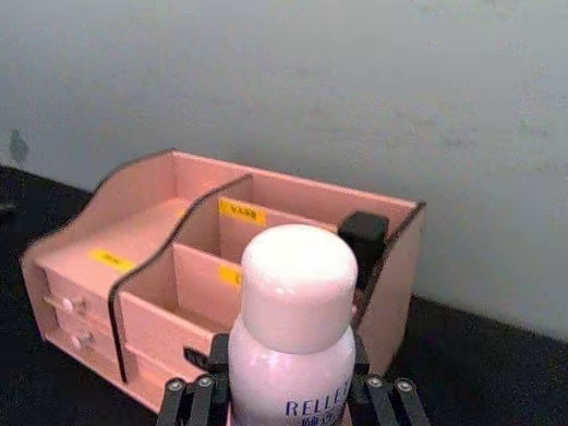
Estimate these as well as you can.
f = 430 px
shallower of the point at x=115, y=61 and the point at x=414, y=160 ... the point at x=414, y=160
shallower of the point at x=481, y=45 and the point at x=317, y=8 ... the point at x=481, y=45
shallower of the point at x=254, y=309 and the point at x=108, y=170 ... the point at x=254, y=309
lens-to-point at x=63, y=342 distance ... 37.2 cm
the point at x=317, y=8 to the point at x=108, y=170 dist ... 43.6 cm
